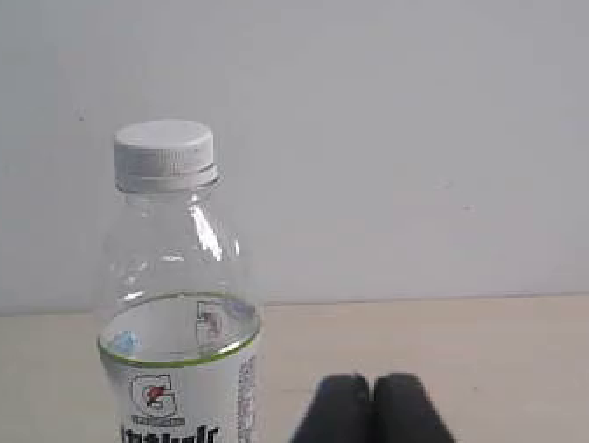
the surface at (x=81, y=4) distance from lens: 62.6 cm
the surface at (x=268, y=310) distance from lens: 73.3 cm
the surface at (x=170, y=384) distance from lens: 35.6 cm
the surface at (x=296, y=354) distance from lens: 65.9 cm
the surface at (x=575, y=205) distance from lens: 69.0 cm
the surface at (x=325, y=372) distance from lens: 62.8 cm
